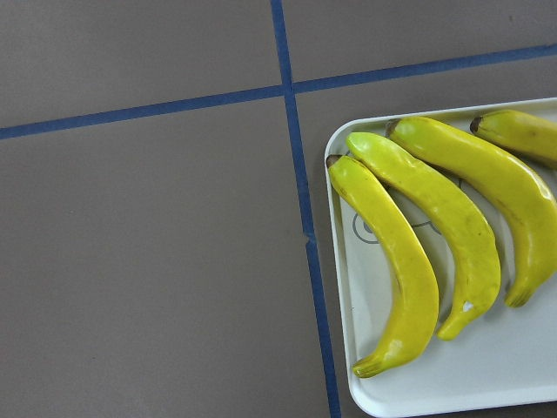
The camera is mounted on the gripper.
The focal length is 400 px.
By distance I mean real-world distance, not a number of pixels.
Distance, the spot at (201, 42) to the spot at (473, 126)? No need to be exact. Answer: Straight line: 25 centimeters.
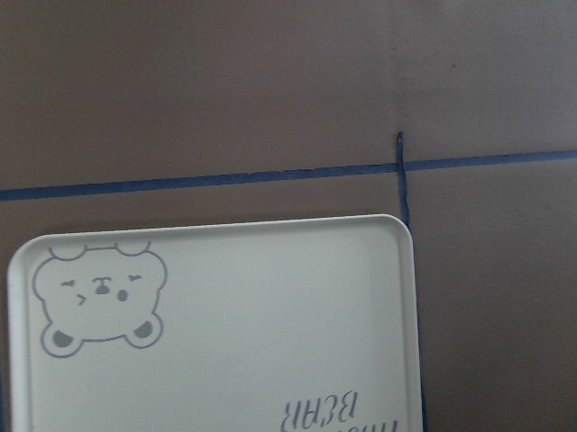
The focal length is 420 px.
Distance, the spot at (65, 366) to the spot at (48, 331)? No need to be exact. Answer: Straight line: 3 centimeters.
